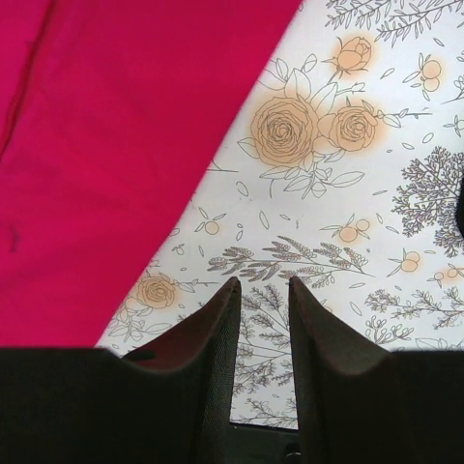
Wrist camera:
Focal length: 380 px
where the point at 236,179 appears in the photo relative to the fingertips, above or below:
above
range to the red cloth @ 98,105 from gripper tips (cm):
16
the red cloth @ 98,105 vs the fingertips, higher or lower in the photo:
higher
